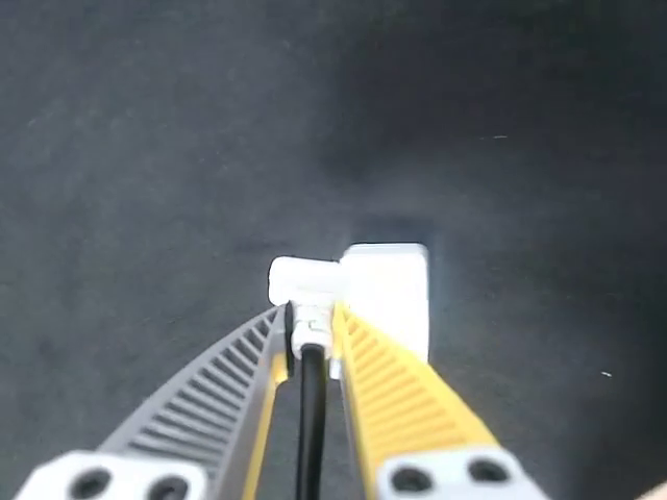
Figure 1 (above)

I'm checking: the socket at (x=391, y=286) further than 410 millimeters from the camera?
No

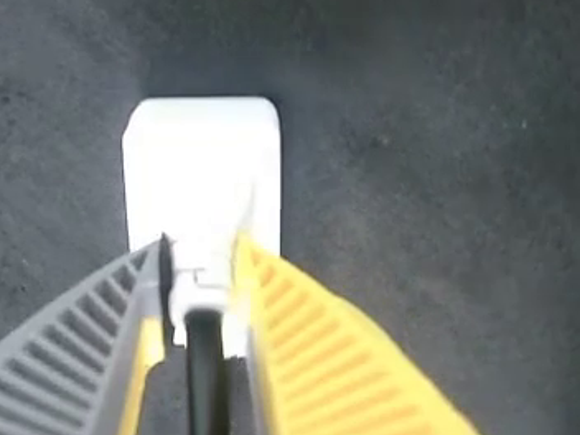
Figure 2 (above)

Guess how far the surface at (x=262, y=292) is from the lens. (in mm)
118

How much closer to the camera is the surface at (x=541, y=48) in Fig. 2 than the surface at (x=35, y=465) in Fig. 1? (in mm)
127

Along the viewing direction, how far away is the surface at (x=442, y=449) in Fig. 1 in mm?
81

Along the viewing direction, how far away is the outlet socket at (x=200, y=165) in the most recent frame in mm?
128

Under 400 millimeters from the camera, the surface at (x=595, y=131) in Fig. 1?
Yes

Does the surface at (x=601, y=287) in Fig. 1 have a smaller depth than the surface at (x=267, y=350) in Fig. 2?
No

